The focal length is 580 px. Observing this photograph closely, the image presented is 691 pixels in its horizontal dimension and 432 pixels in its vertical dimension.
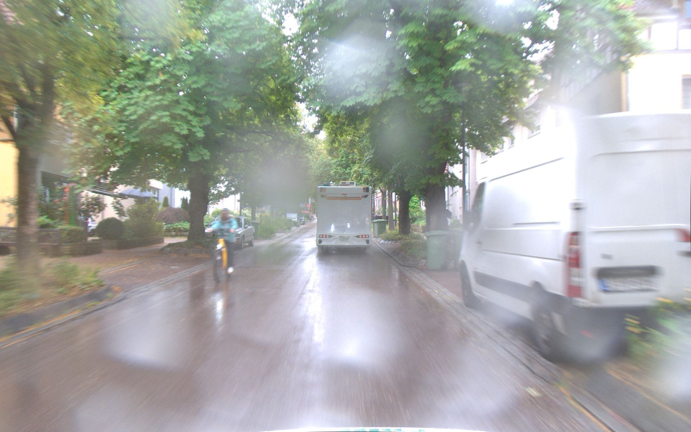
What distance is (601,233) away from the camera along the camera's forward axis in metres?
5.61

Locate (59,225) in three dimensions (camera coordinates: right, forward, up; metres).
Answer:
(-9.80, 19.49, -0.42)

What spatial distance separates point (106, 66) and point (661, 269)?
453 inches

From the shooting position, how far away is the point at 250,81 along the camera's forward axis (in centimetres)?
2216

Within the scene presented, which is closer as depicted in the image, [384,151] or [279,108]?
[279,108]

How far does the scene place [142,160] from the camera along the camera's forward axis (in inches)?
864

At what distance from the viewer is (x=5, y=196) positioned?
67.9ft

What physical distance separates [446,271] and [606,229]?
10277mm

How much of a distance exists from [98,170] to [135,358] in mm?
12833

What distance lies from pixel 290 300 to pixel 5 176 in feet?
50.5

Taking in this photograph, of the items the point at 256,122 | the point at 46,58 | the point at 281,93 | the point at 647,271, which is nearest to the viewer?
the point at 647,271

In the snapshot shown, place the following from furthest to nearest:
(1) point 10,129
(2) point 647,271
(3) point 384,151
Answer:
1. (3) point 384,151
2. (1) point 10,129
3. (2) point 647,271

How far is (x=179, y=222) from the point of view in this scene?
34.9m

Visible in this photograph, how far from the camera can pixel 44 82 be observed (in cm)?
1086

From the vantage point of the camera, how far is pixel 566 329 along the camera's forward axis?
19.7 feet

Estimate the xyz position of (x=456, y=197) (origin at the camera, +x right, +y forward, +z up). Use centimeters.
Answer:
(876, 4846, 117)

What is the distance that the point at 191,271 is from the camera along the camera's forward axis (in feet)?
52.4

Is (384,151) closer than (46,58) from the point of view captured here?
No

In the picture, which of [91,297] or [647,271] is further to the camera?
[91,297]

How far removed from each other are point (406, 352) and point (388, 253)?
1653 cm

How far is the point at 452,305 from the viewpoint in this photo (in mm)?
10230

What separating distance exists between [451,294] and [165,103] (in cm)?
1040

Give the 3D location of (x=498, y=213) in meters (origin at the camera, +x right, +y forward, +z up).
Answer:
(2.07, 8.19, -0.01)
